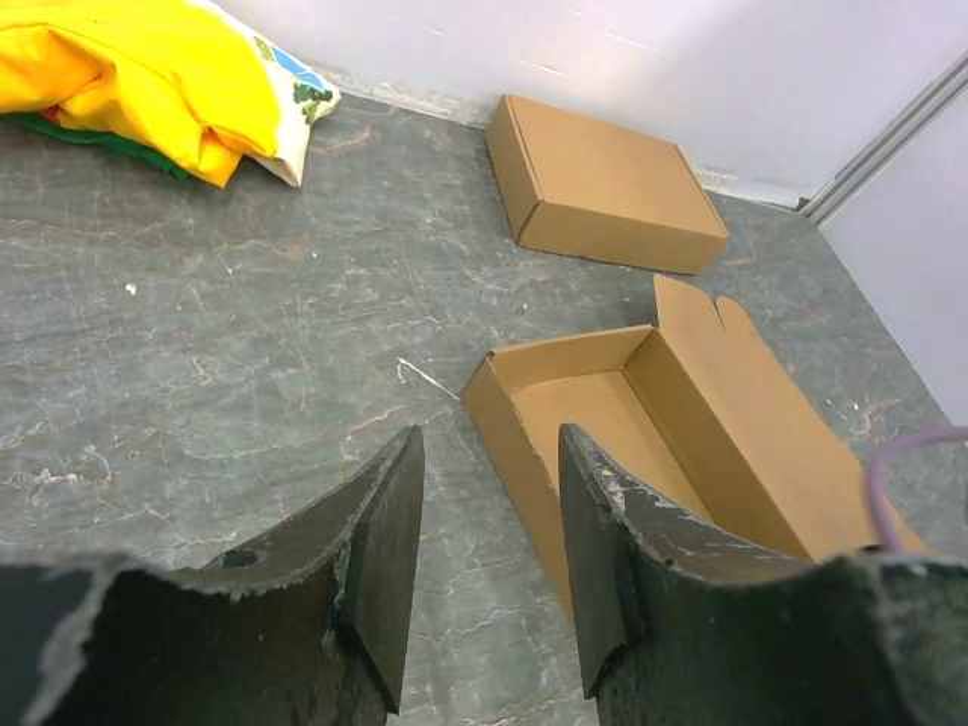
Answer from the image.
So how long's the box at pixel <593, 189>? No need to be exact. ~287mm
